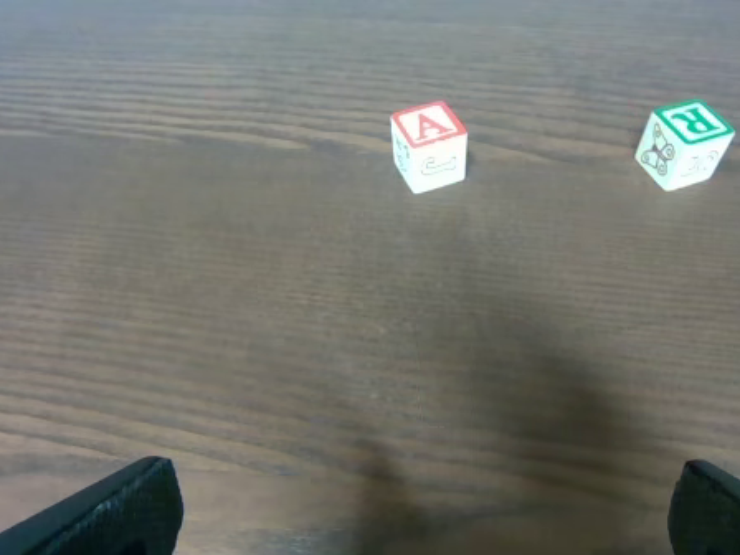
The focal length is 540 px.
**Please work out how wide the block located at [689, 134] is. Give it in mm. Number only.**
41

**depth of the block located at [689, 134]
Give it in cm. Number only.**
25.5

